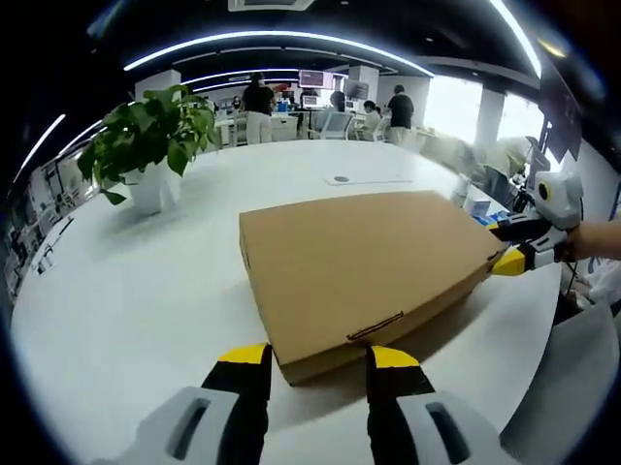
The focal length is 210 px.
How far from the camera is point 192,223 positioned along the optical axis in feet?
1.112

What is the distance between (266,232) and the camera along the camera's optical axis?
16.7 cm

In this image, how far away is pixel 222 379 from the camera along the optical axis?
0.068 m

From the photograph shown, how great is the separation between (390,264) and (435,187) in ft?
1.901

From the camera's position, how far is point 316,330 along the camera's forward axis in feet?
0.343

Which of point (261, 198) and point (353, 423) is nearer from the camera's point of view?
point (353, 423)

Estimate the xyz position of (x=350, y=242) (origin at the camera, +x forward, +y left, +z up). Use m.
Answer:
(0.161, -0.024, 0.008)

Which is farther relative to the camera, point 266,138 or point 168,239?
point 266,138

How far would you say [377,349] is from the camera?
102 millimetres

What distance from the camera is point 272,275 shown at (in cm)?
13.3

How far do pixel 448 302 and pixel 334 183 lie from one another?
0.414 meters

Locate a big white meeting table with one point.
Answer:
(116, 281)

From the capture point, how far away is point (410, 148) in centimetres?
329.8

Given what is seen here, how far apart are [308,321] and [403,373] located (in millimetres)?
58

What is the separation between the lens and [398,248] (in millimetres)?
160

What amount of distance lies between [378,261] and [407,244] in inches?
1.50

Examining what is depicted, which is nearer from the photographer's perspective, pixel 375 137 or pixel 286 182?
pixel 286 182

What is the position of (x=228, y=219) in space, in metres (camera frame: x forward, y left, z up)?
(0.351, 0.171, 0.063)
